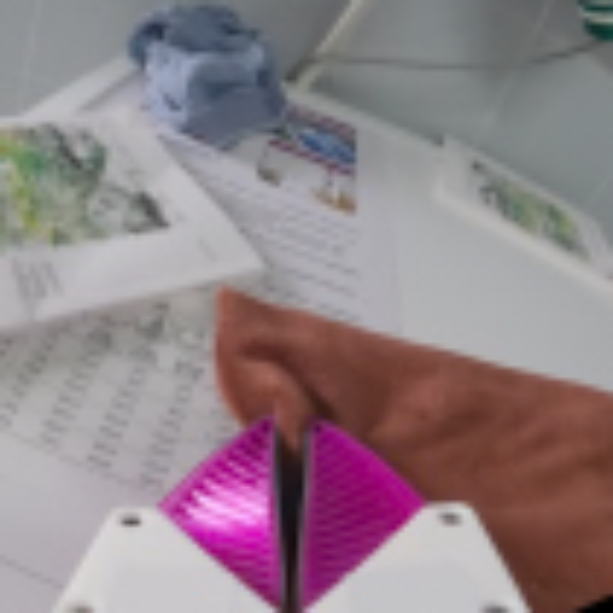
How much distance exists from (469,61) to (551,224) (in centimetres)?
21.5

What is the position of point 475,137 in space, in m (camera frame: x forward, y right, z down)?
(0.591, 0.215, -0.205)

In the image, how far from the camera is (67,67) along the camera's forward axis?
1.879 feet

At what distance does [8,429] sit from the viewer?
16.0 cm

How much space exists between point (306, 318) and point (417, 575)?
0.534 ft

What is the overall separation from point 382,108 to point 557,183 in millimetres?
266

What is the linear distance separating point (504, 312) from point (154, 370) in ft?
0.849

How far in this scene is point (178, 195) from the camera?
0.293m

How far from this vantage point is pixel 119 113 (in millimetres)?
331

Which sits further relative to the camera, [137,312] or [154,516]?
[137,312]

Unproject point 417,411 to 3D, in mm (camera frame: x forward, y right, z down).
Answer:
(230, 51, 50)

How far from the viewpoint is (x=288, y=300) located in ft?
0.912

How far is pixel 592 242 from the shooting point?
527 mm

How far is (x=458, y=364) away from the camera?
0.847 feet

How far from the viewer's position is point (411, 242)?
0.380 m

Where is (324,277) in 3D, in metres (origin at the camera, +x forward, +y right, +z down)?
(0.306, 0.011, -0.017)

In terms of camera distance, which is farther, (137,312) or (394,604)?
(137,312)

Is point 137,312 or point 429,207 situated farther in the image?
point 429,207

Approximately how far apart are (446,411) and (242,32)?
0.423 m

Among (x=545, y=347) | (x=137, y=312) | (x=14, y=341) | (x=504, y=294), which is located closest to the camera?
(x=14, y=341)

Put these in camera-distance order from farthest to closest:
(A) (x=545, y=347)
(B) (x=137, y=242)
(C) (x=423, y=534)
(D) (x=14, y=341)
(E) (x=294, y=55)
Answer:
(E) (x=294, y=55)
(A) (x=545, y=347)
(B) (x=137, y=242)
(D) (x=14, y=341)
(C) (x=423, y=534)

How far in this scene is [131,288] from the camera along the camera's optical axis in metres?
0.227

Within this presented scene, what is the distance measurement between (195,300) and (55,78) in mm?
531
